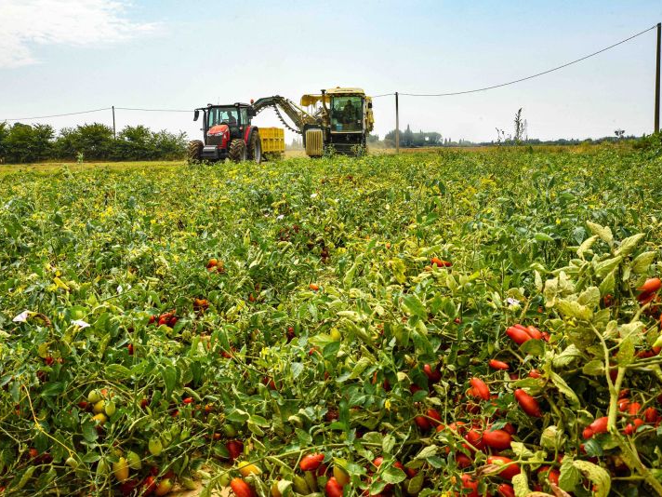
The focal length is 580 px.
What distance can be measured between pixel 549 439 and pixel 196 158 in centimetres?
1920

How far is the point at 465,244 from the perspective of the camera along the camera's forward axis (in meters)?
3.48

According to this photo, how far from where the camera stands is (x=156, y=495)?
2.41 m

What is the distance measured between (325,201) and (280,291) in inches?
100

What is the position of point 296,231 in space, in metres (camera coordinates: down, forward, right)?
(-0.17, 5.91, -0.35)

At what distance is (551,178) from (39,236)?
12.4ft

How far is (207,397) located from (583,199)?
304 cm

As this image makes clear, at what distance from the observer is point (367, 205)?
6.88 m

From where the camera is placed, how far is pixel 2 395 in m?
2.55

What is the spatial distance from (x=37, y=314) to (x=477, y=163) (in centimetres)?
1087

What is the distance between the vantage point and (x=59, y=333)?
257cm

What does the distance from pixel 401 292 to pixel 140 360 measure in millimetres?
1273

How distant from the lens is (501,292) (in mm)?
2436

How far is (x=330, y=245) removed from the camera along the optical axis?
5149 mm

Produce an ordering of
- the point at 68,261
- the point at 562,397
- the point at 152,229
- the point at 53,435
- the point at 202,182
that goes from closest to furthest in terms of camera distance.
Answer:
the point at 562,397
the point at 53,435
the point at 68,261
the point at 152,229
the point at 202,182

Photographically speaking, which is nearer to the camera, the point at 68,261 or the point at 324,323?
the point at 324,323

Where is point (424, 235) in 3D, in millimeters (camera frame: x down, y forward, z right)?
(-89, 4125, 659)

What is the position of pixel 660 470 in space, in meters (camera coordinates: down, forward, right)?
(0.56, 1.49, 0.84)

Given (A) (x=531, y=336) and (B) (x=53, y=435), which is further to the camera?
(B) (x=53, y=435)

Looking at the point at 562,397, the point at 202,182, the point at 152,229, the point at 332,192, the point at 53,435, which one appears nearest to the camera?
the point at 562,397

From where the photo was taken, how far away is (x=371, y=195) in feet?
24.3

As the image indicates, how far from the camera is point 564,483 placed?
154cm

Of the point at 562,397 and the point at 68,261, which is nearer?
the point at 562,397
